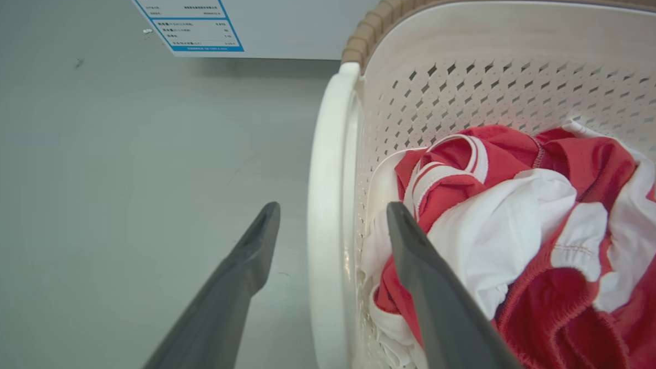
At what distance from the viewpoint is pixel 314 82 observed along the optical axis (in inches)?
11.58

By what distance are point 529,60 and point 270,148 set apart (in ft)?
0.725

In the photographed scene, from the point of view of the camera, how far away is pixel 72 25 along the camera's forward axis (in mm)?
334

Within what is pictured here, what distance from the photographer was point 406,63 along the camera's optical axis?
16.5 centimetres

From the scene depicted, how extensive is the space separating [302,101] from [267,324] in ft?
0.726

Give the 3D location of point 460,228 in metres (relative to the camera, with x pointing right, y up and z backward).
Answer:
(0.072, -0.024, -0.139)

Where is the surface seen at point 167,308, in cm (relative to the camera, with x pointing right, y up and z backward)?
(-14.3, -11.0, -22.8)

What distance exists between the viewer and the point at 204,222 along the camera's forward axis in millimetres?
255

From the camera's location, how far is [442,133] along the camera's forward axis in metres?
0.205

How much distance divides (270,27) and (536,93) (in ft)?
0.703

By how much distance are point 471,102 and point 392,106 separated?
0.195ft

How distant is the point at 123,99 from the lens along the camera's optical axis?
0.980 feet

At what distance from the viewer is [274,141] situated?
0.279 metres

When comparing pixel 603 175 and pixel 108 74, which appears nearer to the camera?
pixel 603 175

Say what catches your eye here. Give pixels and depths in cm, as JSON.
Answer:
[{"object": "wall", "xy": [474, 85], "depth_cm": 18.1}, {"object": "blue-edged label", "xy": [188, 19], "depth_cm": 23.1}]

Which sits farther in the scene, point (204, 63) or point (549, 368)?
point (204, 63)

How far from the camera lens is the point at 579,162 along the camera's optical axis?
0.598 feet
